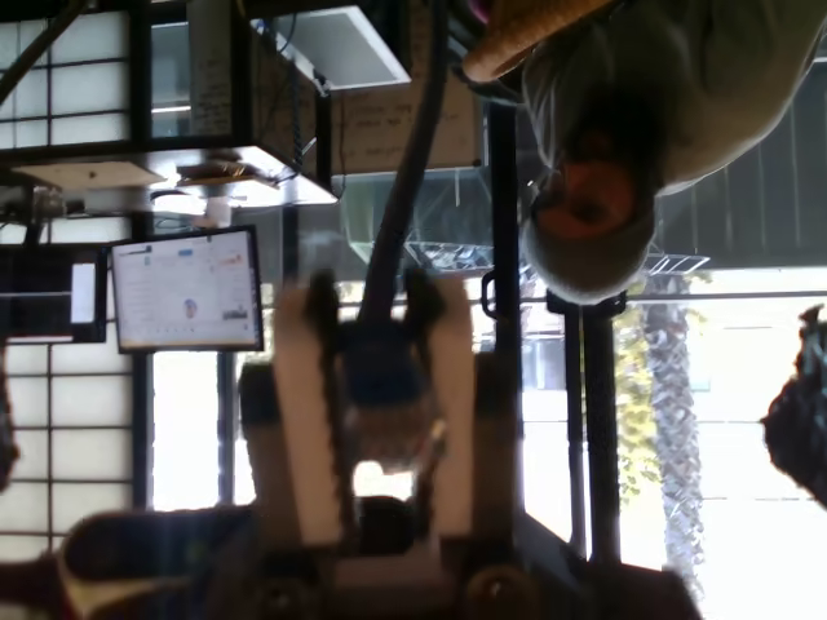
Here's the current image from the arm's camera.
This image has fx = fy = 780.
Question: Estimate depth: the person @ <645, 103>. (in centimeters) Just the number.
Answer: 118.8

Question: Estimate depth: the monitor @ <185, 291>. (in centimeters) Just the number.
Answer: 211.6

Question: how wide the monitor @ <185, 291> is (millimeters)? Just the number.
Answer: 314

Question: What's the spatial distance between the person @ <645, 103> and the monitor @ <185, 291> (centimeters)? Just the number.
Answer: 135.6

